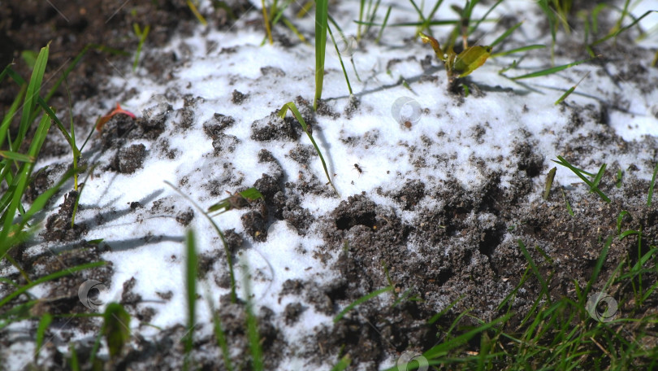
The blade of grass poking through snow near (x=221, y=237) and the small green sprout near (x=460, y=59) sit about 14.1 centimetres from each other.
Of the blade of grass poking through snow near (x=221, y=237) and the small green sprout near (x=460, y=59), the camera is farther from the small green sprout.
